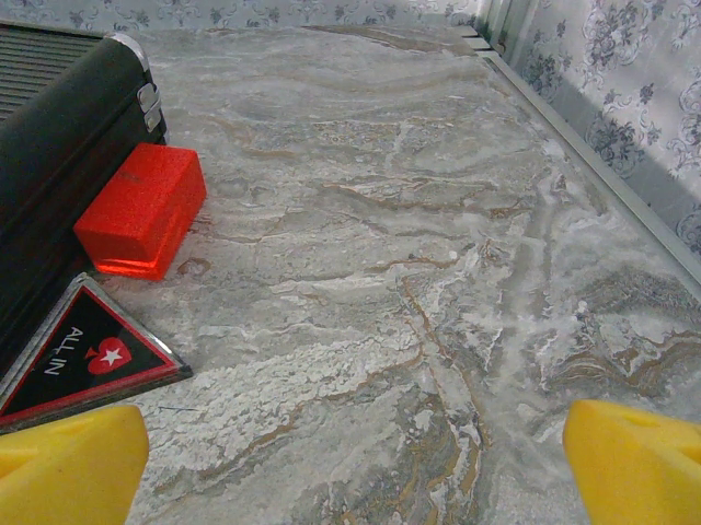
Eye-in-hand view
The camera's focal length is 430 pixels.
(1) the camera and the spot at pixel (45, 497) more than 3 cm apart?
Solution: yes
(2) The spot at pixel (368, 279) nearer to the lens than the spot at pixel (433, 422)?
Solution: no
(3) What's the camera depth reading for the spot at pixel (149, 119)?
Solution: around 21.7 cm
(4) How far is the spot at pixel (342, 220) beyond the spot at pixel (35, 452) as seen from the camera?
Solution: around 15.2 cm
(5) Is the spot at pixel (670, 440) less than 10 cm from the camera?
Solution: yes
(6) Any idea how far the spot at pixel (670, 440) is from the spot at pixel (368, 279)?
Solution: around 13.8 cm
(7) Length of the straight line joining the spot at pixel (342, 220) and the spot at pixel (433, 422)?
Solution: around 11.0 cm
